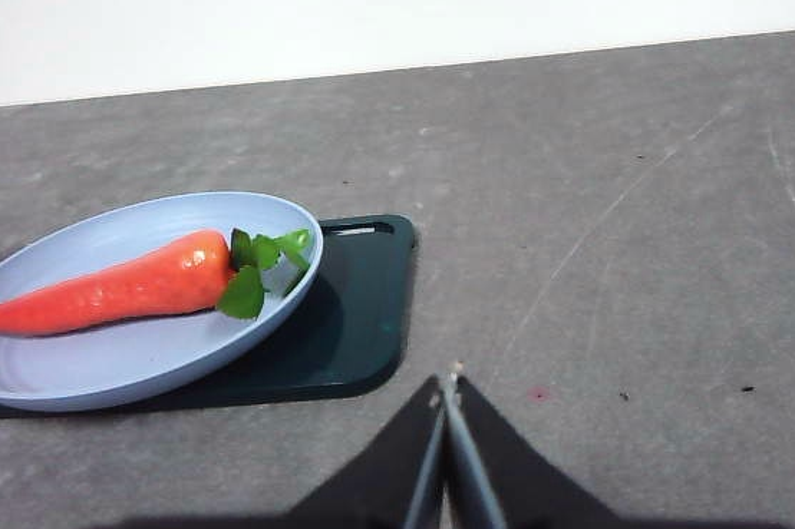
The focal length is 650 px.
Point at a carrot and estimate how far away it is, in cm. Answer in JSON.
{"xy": [181, 277], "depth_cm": 34.0}
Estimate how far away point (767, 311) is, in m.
0.327
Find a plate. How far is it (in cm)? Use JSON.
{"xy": [116, 363], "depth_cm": 33.9}
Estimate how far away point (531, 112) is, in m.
0.597
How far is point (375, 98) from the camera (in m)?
0.681
